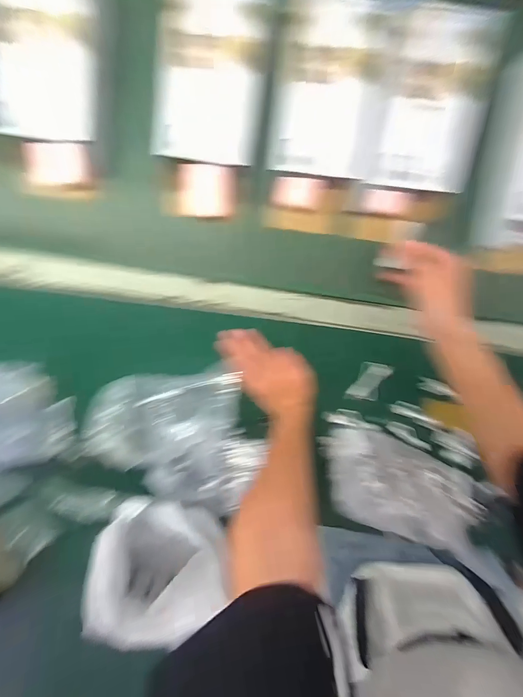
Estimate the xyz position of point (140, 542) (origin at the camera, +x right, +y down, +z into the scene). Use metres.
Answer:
(-0.485, 0.780, 1.246)

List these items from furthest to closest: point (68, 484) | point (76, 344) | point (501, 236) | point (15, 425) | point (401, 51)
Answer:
1. point (68, 484)
2. point (76, 344)
3. point (15, 425)
4. point (501, 236)
5. point (401, 51)

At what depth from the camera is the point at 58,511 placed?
136.0cm

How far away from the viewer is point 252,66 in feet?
1.24

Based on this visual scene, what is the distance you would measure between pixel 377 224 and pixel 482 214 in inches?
6.08

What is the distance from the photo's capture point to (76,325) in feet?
2.17

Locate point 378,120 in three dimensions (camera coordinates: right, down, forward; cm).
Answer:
(14.7, -28.5, 38.8)

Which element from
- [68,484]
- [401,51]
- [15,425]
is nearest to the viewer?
[401,51]

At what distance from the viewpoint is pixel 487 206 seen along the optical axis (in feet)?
1.43

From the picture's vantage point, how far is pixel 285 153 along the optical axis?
41.3cm

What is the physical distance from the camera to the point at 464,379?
1.288 ft

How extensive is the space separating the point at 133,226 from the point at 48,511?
1.42 meters

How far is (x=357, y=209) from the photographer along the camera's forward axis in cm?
43.4

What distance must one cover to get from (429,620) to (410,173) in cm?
61.4

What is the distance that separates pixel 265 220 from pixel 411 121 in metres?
0.21

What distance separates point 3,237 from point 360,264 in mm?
580

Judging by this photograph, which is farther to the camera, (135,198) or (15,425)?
(15,425)

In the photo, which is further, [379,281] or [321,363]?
[321,363]

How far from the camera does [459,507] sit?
44.6 centimetres

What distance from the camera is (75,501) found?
1387 millimetres

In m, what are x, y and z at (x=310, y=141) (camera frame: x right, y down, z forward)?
(0.063, -0.267, 0.401)

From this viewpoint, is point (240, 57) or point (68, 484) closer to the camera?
point (240, 57)

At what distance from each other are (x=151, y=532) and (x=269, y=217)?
1.33 metres
